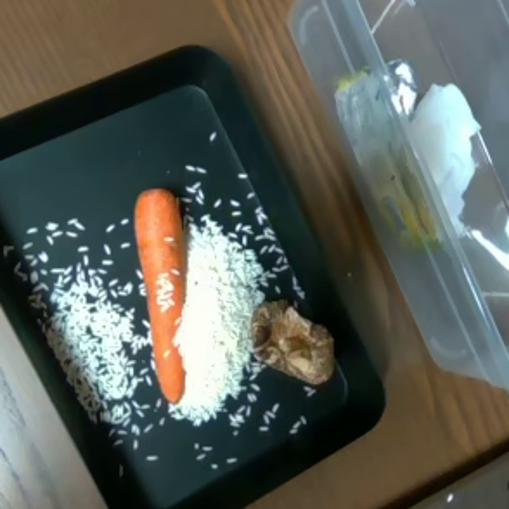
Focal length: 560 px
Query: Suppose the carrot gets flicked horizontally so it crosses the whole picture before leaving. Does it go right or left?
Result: right
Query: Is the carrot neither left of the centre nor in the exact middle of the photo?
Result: no
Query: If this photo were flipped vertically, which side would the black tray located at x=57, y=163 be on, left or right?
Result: left
